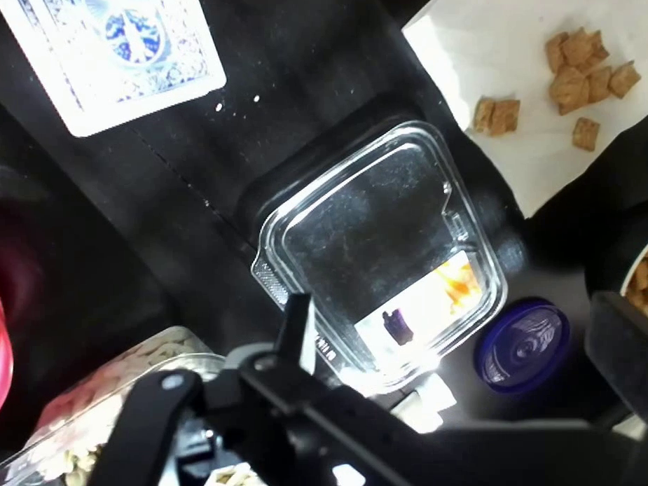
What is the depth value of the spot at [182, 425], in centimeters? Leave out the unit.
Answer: 9.6
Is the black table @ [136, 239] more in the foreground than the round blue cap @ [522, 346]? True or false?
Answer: true
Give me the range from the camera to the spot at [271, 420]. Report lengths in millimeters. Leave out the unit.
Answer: 107
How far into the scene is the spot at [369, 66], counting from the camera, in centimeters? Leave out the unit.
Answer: 27.1
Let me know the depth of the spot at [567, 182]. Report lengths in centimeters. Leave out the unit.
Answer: 34.5
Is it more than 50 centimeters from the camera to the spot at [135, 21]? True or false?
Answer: false
